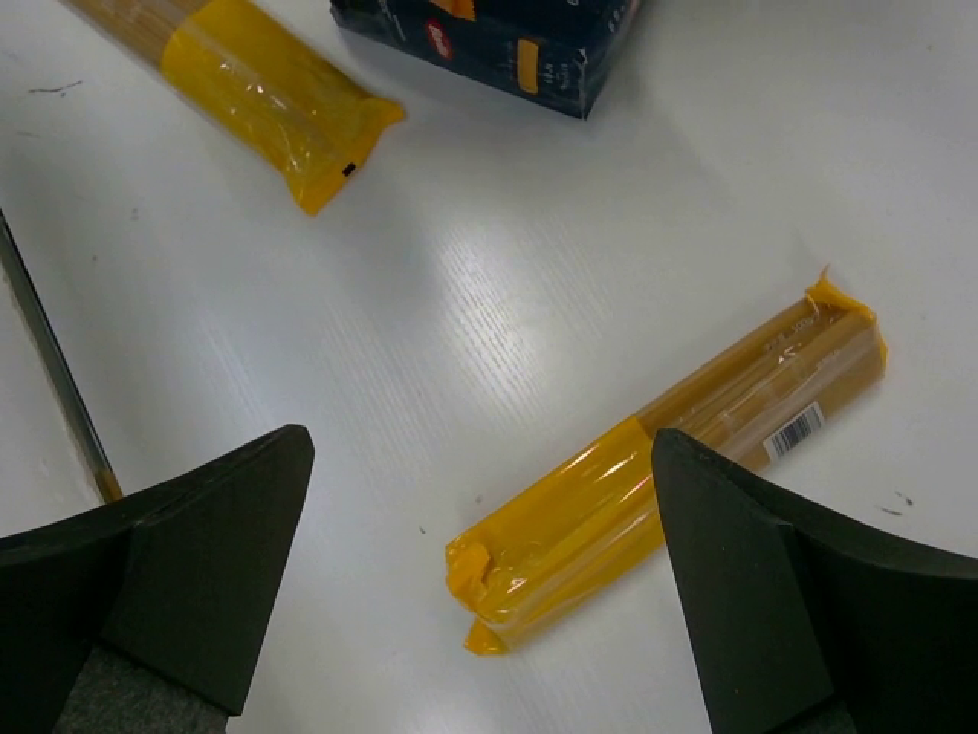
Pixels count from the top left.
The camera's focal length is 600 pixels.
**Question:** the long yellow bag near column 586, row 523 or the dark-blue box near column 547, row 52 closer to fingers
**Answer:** long yellow bag

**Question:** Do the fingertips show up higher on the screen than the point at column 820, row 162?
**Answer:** no

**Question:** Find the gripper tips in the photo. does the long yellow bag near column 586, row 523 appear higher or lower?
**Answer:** lower

